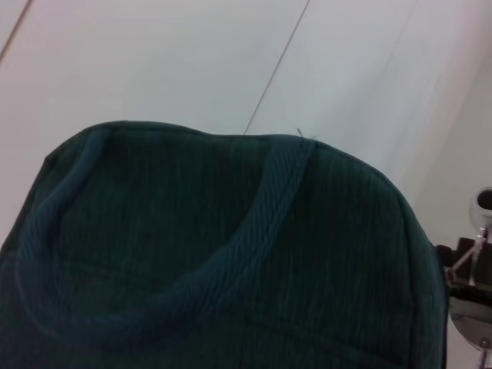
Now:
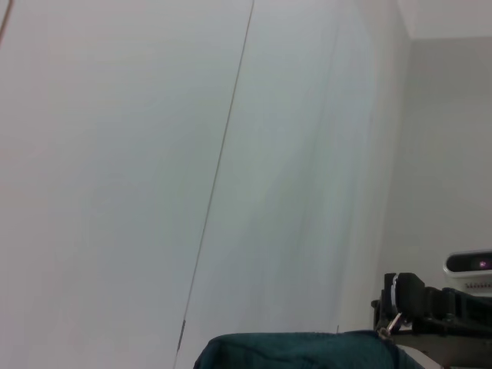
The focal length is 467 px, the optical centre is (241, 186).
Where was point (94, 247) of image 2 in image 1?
[142, 112]
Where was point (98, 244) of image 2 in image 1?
[146, 111]
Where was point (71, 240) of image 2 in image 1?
[123, 97]
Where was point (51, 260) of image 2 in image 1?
[102, 110]
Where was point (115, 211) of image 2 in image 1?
[168, 84]
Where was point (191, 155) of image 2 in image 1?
[250, 55]
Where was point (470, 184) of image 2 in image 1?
out of view
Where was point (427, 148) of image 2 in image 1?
[488, 127]
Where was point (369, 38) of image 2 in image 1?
out of view
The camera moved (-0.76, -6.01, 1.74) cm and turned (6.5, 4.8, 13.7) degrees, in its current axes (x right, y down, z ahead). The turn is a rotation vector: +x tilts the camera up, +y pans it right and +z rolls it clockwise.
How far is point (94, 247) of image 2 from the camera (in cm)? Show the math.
In image 1: (142, 112)
Lens distortion: small
Without the rotation = (142, 112) rotated by (-6.5, -4.8, -13.7) degrees = (93, 195)
Disparity in y = 195 - 247 = -52 px
Pixels from centre = 195 - 186 = 9 px
Depth = (focal length × move down - pixels from centre × move ahead) / disparity = (467 × (-6.01) - 9 × 1.74) / (-52) = (-2806.67 - 15.66) / (-52) = -2822.33 / (-52) = 54.3 cm
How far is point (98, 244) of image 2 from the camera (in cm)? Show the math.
In image 1: (146, 111)
Lens distortion: small
Without the rotation = (146, 111) rotated by (-6.5, -4.8, -13.7) degrees = (97, 193)
Disparity in y = 193 - 244 = -51 px
Pixels from centre = 193 - 186 = 7 px
Depth = (focal length × move down - pixels from centre × move ahead) / disparity = (467 × (-6.01) - 7 × 1.74) / (-51) = (-2806.67 - 12.18) / (-51) = -2818.85 / (-51) = 55.3 cm
